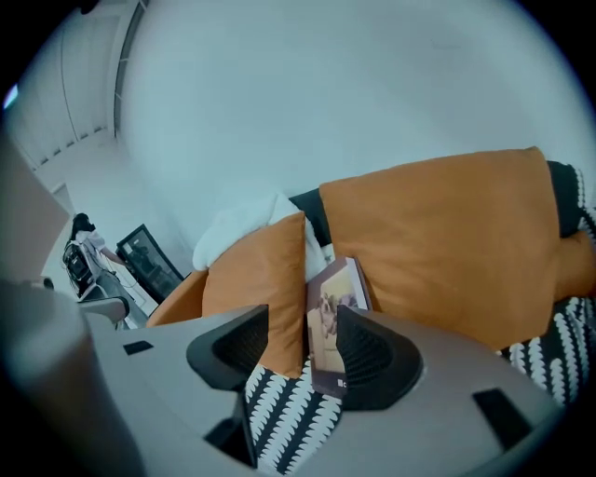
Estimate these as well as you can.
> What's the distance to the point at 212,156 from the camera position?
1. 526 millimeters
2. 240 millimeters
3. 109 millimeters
1. 526 millimeters
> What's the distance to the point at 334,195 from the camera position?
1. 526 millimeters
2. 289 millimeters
2. 289 millimeters
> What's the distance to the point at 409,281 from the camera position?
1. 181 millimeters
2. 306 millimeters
1. 181 millimeters
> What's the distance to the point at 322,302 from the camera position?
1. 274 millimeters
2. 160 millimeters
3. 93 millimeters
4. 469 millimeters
1. 274 millimeters
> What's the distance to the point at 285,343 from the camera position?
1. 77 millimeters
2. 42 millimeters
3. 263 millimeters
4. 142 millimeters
3. 263 millimeters
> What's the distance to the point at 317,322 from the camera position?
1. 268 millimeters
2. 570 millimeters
1. 268 millimeters
